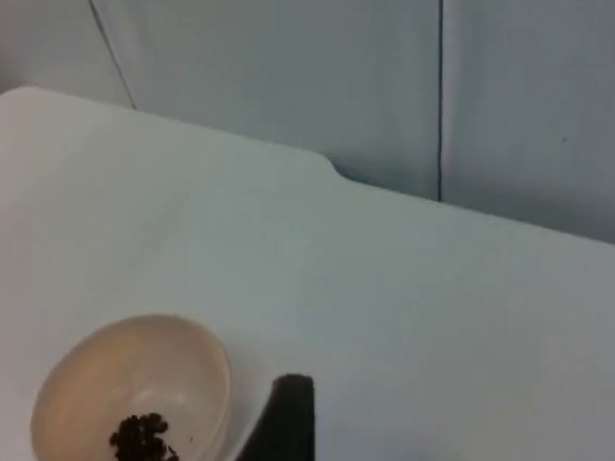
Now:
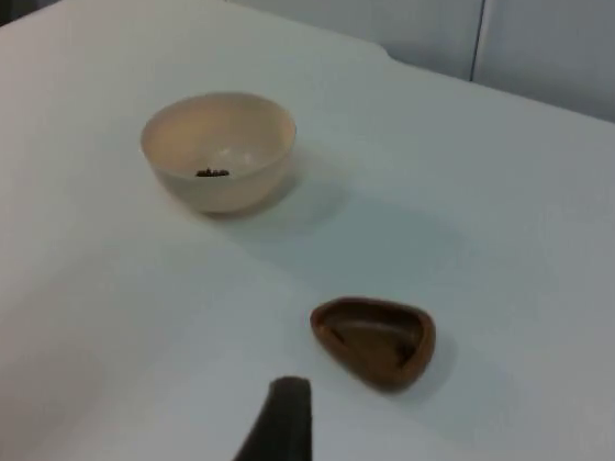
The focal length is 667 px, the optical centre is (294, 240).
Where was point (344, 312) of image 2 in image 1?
out of view
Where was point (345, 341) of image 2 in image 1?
out of view
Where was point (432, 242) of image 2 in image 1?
out of view
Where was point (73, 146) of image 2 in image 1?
out of view
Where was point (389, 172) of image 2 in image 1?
[361, 382]
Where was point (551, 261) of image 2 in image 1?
out of view
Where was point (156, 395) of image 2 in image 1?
out of view
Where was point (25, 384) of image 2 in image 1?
out of view
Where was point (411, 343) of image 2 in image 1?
out of view
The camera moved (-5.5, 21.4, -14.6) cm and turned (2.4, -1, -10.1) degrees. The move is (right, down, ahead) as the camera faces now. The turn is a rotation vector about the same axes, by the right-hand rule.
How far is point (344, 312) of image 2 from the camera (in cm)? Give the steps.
Match in image 1: out of view, so can't triangulate
Depth ≈ 52.1 cm
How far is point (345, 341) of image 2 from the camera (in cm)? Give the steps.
Match in image 1: out of view, so can't triangulate
Depth ≈ 51.0 cm
